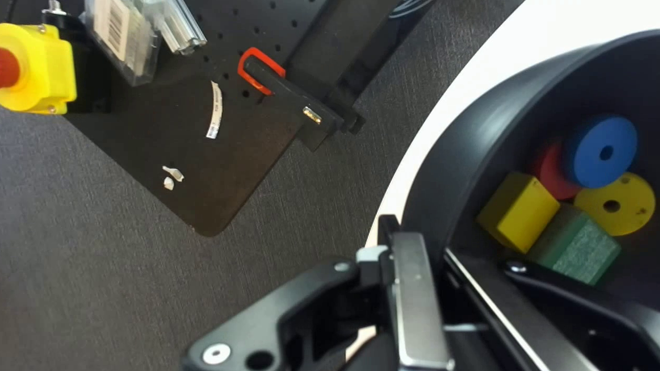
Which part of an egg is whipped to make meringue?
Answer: The egg white
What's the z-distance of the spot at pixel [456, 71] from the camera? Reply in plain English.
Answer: Seen from the camera, the spot at pixel [456, 71] lies at a depth of 975 millimetres.
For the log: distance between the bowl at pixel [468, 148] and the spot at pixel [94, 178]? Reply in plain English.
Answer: The distance from the bowl at pixel [468, 148] to the spot at pixel [94, 178] is 1467 millimetres.
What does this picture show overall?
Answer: A robot gripper is beside a dark round container of colourful blocks and discs, with a black plate holding assorted parts on a dark surface nearby.
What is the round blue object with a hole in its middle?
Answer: It looks like a blue toy disc, or wheel-shaped block, with a hole through its centre.
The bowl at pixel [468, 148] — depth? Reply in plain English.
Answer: From the lens, the bowl at pixel [468, 148] is about 128 millimetres away.
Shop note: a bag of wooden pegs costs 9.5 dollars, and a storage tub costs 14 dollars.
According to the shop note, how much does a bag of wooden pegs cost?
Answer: 9.5 dollars
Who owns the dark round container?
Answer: The photo can't tell us who owns it.
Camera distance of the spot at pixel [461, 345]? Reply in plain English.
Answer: The camera sees the spot at pixel [461, 345] at a depth of 74 millimetres.
